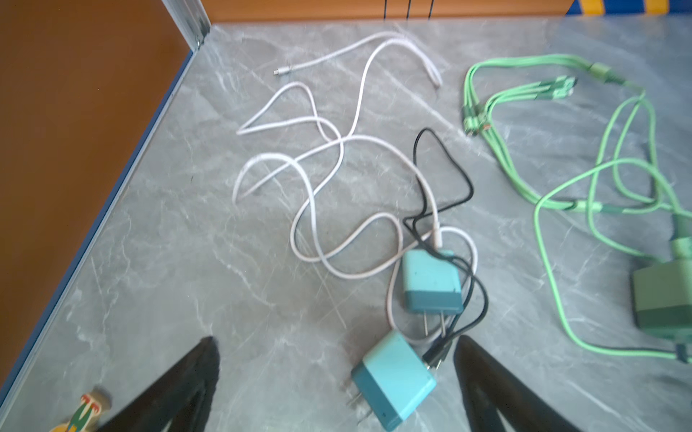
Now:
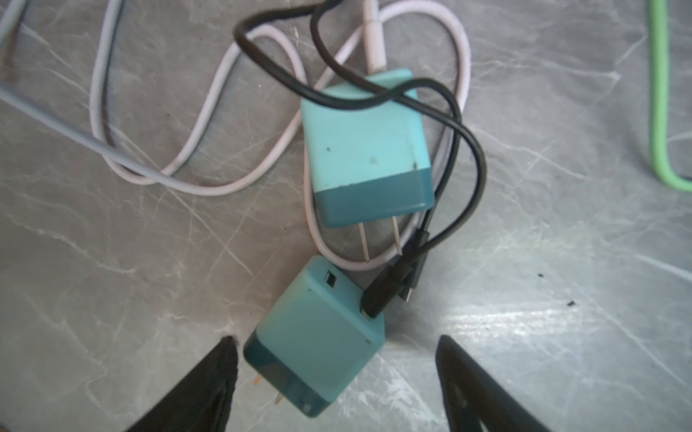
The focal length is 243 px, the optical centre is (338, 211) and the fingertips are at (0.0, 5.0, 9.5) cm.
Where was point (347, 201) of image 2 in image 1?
[421, 298]
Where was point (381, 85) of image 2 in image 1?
[441, 254]
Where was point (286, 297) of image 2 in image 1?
[383, 344]
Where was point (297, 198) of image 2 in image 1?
[383, 293]
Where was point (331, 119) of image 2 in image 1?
[419, 260]
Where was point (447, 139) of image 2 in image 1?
[468, 283]
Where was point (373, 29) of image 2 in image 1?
[438, 233]
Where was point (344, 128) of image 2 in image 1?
[424, 265]
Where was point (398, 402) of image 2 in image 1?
out of view
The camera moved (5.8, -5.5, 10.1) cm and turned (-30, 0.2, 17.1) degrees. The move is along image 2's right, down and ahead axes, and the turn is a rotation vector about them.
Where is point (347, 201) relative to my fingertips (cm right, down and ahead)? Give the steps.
In image 1: (421, 298)
Lens distortion: small
Without the rotation = (421, 298) rotated by (30, -0.2, -17.1) degrees = (421, 141)
Disparity in x = 421 − 347 = 74 px
Pixels from centre = 421 − 338 = 83 px
Depth = (focal length × move right − pixels from centre × move ahead) ÷ disparity = (243 × 5.8 − 83 × 10.1) ÷ 74 = (1409.4 − 838.3) ÷ 74 = 571.1 ÷ 74 = 7.7 cm
Right of the camera = (x − centre x) × depth ÷ focal length = (347 − 338) × 7.7 ÷ 243 = 0.3 cm
Down from the camera = (y − centre y) × depth ÷ focal length = (201 − 211) × 7.7 ÷ 243 = -0.3 cm
Offset = (right, down, depth) − fingertips = (0.3, -0.3, 7.7) − (0.0, 5.0, 9.5) = (0.3, -5.3, -1.8) cm
Between the fingers? no
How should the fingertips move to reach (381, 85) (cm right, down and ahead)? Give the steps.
In image 1: (441, 254)
Lens distortion: small
Without the rotation = (441, 254) rotated by (30, -0.2, -17.1) degrees = (437, 89)
Disparity in x = 437 − 381 = 56 px
Pixels from centre = 437 − 338 = 99 px
Depth = (focal length × move right − pixels from centre × move ahead) ÷ disparity = (243 × 5.8 − 99 × 10.1) ÷ 56 = (1409.4 − 999.9) ÷ 56 = 409.5 ÷ 56 = 7.3 cm
Right of the camera ≈ 1.3 cm
Down from the camera ≈ -3.6 cm
Offset = (right, down, depth) − fingertips = (1.3, -3.6, 7.3) − (0.0, 5.0, 9.5) = (1.3, -8.6, -2.2) cm
Between the fingers? no
